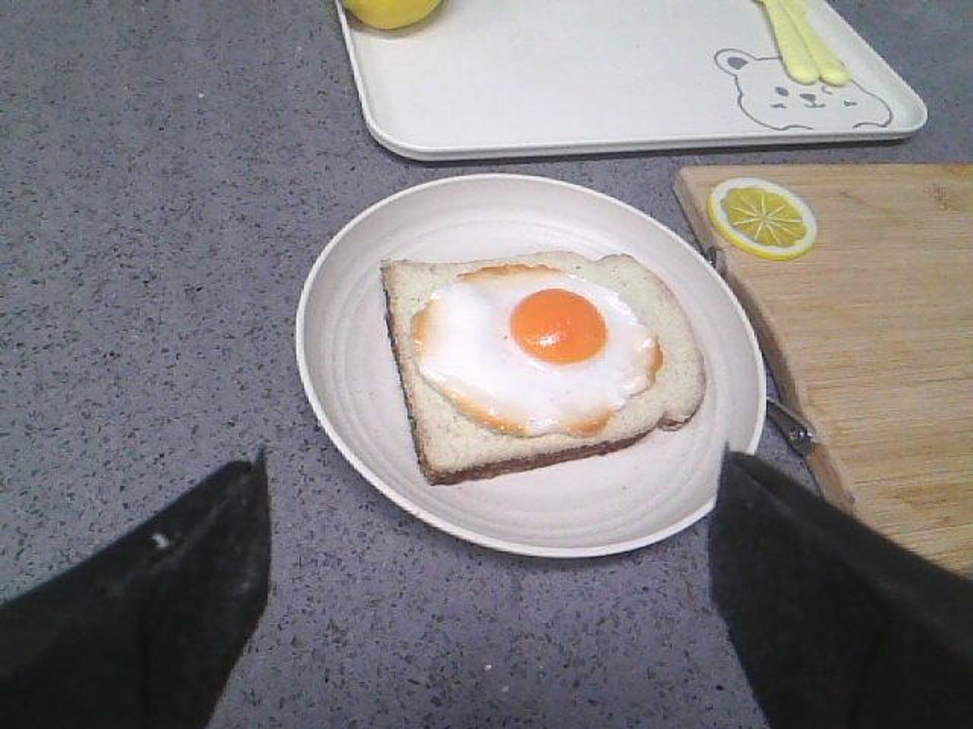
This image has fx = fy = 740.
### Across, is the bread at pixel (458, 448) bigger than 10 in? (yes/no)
No.

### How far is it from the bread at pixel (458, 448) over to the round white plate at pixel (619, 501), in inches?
Approximately 2.7 in.

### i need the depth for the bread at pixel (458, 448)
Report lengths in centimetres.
28.4 cm or so.

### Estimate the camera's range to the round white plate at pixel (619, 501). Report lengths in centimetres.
About 29.5 cm from the camera.

